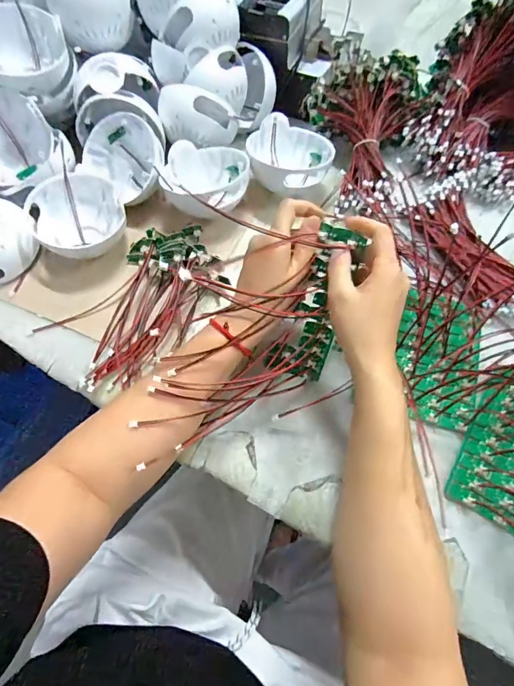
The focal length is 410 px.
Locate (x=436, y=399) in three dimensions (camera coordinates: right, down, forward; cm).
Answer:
(19.3, 6.1, 43.6)

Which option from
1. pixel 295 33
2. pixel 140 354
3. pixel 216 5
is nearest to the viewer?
pixel 140 354

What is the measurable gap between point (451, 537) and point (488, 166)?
1.560 ft

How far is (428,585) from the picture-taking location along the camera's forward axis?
30.5cm

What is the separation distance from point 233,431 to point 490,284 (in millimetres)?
338

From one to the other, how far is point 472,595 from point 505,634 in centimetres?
3.7

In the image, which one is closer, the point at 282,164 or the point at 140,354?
the point at 140,354

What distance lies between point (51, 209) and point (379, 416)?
456mm

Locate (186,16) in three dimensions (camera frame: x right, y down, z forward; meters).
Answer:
(-0.087, -0.400, 0.498)

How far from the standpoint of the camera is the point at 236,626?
0.511 m

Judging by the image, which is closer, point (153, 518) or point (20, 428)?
point (153, 518)

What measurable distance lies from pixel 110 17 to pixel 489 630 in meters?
0.776

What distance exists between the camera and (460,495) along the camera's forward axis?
15.68 inches

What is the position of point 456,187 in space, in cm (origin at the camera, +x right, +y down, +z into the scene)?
(26.5, -20.7, 54.1)

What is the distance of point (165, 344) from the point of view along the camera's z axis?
1.517 ft

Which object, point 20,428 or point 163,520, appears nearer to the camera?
point 163,520

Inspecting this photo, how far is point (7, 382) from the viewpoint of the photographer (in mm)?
803

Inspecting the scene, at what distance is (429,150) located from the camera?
0.573 meters

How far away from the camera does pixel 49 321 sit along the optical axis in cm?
48.6

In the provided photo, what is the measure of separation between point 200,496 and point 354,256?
38.1cm

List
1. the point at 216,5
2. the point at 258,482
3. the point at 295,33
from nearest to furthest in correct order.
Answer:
the point at 258,482 < the point at 216,5 < the point at 295,33

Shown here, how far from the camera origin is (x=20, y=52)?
52.7cm

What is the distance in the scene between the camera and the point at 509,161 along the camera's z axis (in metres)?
0.546
